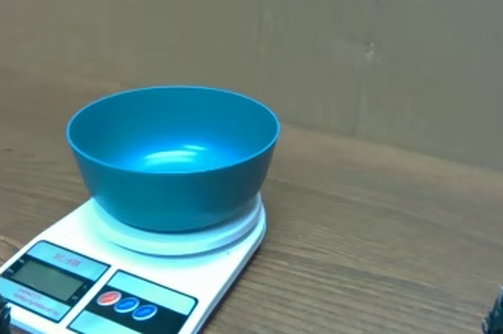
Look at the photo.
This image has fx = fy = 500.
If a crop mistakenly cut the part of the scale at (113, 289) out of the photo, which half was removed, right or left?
left
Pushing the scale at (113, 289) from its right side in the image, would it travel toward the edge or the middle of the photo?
the edge
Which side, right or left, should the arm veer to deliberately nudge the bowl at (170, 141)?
left
